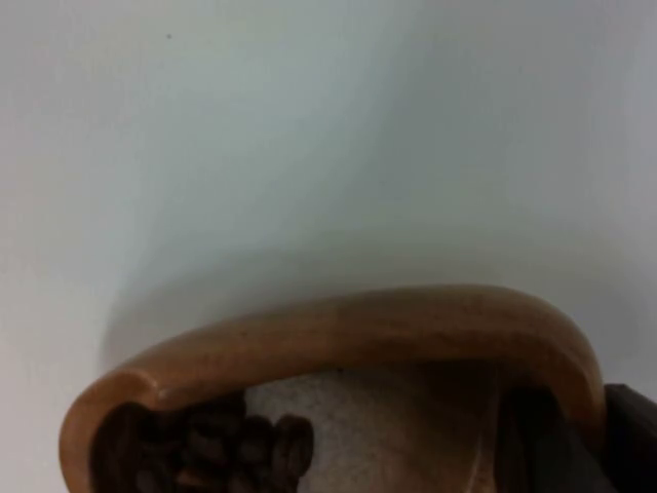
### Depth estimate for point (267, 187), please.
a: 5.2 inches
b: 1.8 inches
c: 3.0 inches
a: 5.2 inches

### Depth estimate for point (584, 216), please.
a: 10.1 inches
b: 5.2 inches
b: 5.2 inches

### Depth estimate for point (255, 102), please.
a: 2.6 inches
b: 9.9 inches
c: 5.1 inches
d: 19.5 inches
c: 5.1 inches

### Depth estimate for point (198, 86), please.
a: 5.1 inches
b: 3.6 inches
a: 5.1 inches

